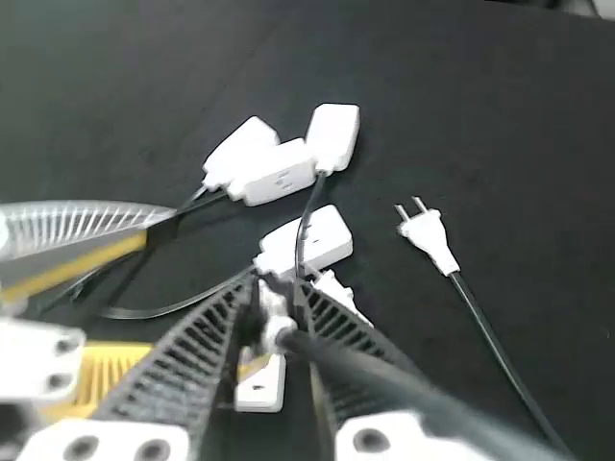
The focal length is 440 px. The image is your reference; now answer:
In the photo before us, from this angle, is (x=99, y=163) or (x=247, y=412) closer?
(x=247, y=412)

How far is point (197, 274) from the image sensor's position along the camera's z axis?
0.278 meters

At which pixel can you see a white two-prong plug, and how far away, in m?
(274, 326), 0.119 m

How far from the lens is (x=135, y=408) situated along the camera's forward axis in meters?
0.080

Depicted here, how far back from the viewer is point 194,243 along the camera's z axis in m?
0.292

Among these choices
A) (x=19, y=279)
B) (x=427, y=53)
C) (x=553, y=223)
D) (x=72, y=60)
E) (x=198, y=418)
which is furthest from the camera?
(x=72, y=60)

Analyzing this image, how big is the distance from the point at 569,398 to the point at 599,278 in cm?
6.7

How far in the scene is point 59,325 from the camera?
10.99 inches

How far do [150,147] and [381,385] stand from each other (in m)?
0.311

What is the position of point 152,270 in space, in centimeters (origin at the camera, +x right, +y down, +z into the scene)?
(-9.8, 3.0, 28.7)

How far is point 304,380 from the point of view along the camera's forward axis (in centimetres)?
23.2

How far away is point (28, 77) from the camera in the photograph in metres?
0.434

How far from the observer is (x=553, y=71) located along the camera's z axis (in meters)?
0.308

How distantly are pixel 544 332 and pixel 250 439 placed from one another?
0.159m

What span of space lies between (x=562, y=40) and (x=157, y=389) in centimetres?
36.2

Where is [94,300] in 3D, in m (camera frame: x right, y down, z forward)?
(-0.134, 0.049, 0.284)

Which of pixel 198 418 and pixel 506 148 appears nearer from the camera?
pixel 198 418

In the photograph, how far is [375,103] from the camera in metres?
0.326
